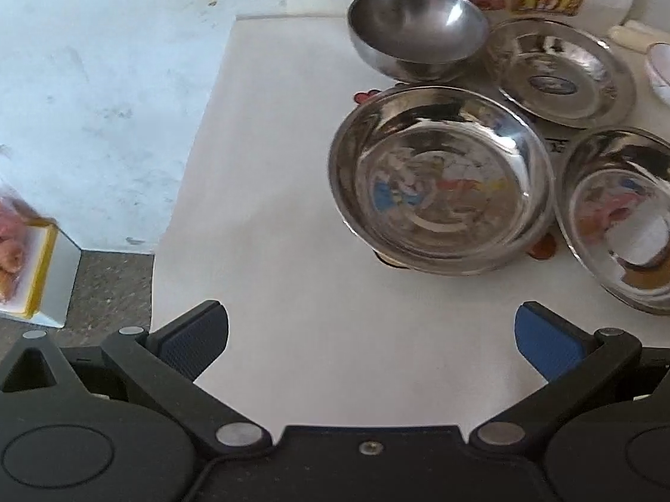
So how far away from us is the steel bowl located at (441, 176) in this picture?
approximately 13.0 inches
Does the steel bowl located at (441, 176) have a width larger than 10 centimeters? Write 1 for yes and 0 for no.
1
